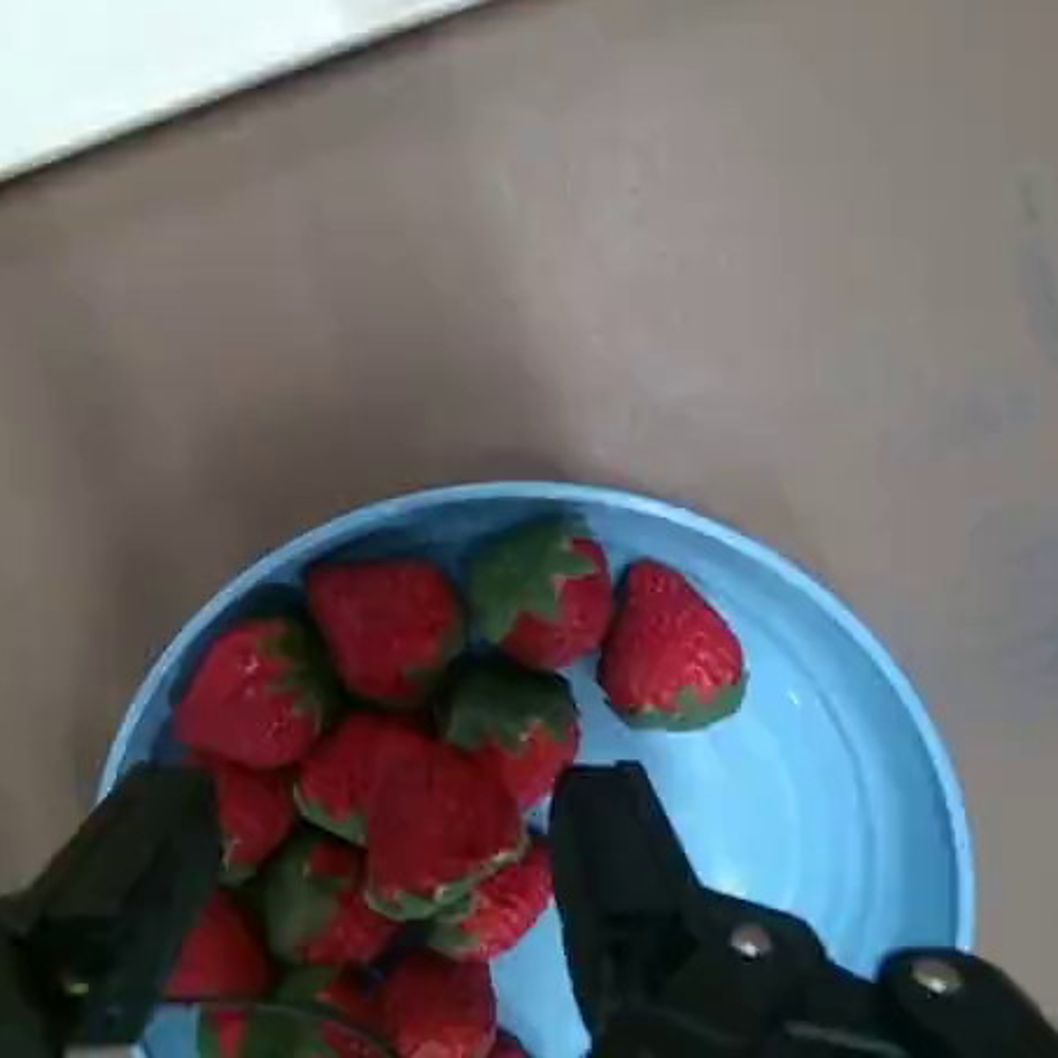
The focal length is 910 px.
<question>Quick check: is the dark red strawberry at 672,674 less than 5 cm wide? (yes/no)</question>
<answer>Yes</answer>
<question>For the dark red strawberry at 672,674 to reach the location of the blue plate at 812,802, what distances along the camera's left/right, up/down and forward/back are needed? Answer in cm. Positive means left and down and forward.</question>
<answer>-4.1, 3.6, 2.9</answer>
